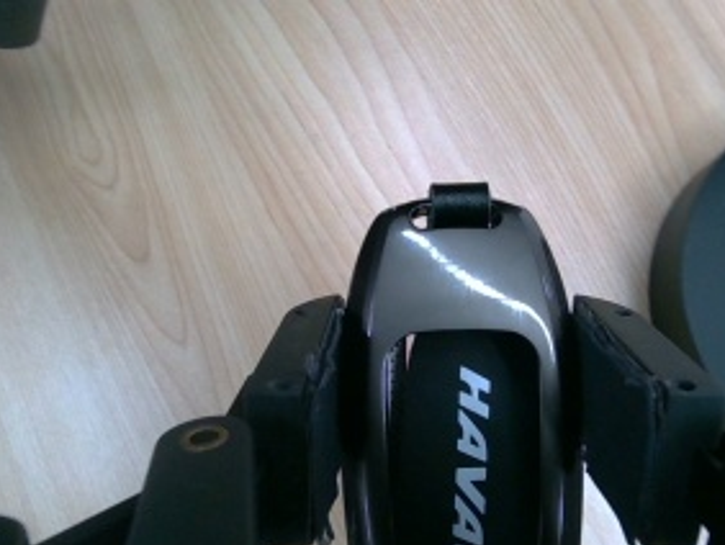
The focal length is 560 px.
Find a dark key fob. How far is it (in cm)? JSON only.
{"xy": [461, 466], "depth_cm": 7.9}
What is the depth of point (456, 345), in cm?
8.0
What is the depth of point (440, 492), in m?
0.08
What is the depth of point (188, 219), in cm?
23.7
